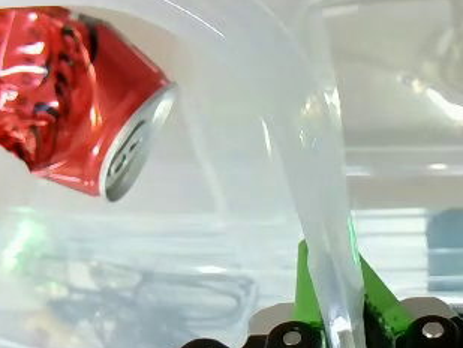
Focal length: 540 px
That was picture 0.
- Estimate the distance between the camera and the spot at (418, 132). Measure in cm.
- ~36.2 centimetres
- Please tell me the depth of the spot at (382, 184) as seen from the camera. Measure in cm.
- ~40.0 centimetres
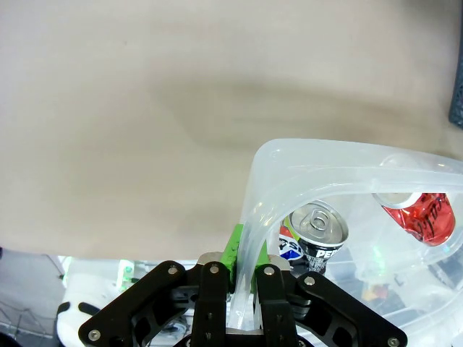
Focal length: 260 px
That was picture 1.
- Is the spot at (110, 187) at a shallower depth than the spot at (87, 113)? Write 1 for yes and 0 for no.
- 0
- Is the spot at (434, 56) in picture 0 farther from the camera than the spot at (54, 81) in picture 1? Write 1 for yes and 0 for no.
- 1
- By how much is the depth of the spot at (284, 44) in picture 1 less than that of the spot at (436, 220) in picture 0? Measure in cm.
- 12.9 centimetres
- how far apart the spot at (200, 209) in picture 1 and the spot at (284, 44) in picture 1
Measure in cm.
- ~25.0 centimetres
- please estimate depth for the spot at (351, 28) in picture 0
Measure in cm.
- ~32.6 centimetres
